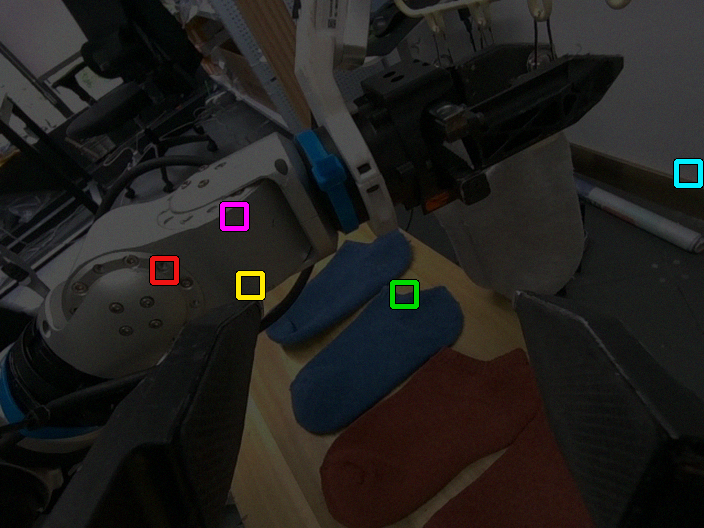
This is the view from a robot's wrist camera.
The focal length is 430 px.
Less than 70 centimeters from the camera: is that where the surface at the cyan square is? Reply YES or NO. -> NO.
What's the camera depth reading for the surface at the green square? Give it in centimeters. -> 42.6 centimeters.
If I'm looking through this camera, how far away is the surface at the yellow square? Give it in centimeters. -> 17.7 centimeters.
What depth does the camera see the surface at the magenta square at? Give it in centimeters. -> 16.0 centimeters.
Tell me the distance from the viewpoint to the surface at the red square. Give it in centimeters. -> 16.4 centimeters.
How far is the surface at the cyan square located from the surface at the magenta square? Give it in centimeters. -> 116.1 centimeters.
